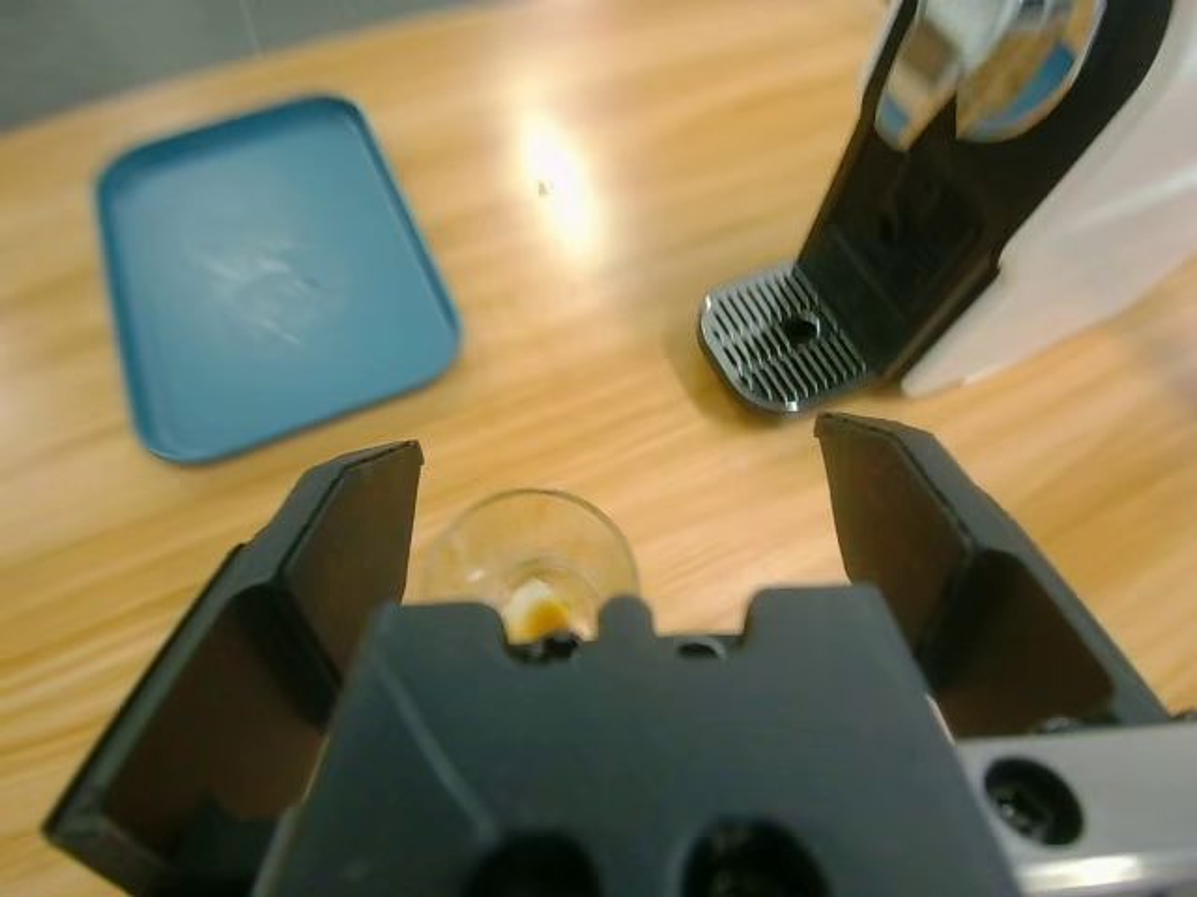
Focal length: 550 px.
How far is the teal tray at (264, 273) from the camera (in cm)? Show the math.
True span ~ 17.1 cm
Edge pixels: (115, 327), (411, 217)
Apparent span = sqrt((411 - 115)**2 + (327 - 217)**2) = 316 px
Distance = focal length * true span / apparent span = 550 * 17.1 / 316 = 29.8 cm
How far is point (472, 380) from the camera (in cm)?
30.2
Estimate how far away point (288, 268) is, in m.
0.321
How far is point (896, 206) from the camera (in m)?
0.236
